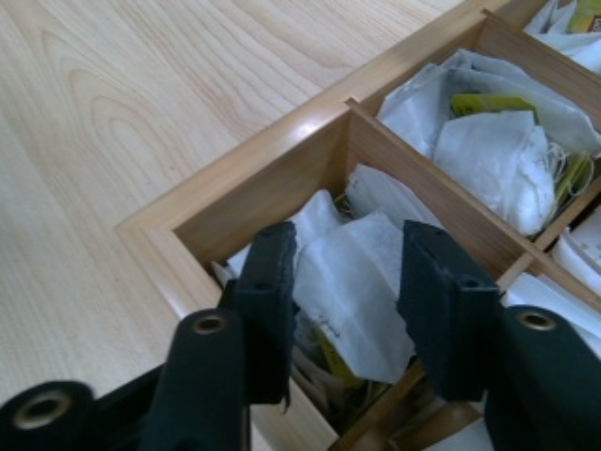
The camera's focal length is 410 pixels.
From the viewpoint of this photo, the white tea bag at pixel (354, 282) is 4.1in away.
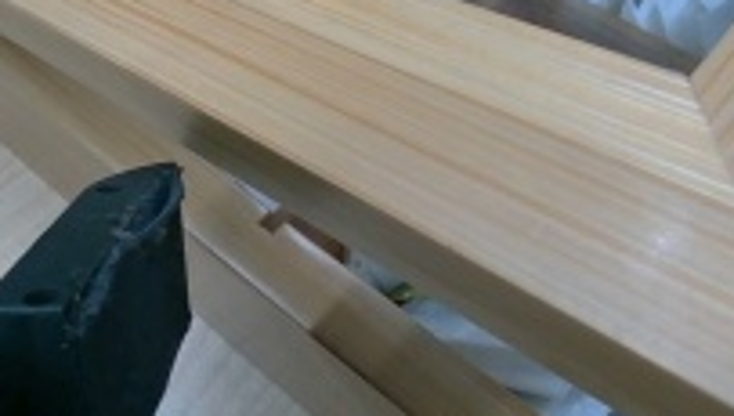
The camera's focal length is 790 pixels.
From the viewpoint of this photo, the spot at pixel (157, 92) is 3.7in away.
